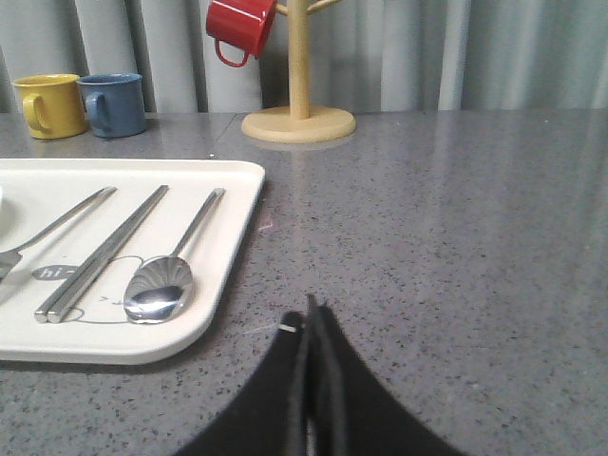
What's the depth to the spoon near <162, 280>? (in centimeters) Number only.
27.1
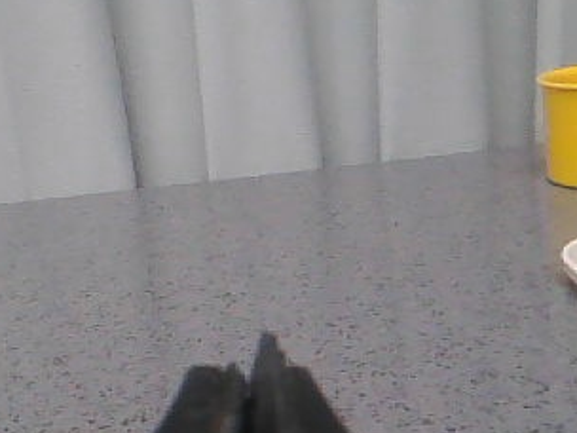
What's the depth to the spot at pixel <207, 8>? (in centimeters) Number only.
68.6
